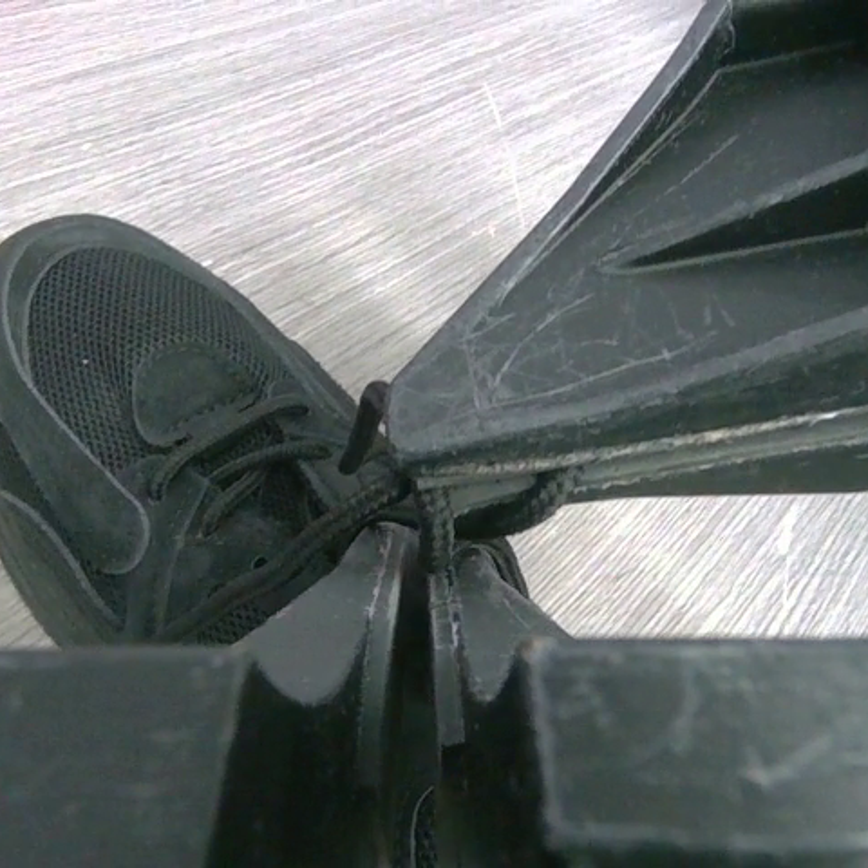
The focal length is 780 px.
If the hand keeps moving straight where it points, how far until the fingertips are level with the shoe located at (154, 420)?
1.4 inches.

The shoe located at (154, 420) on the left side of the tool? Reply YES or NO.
YES.

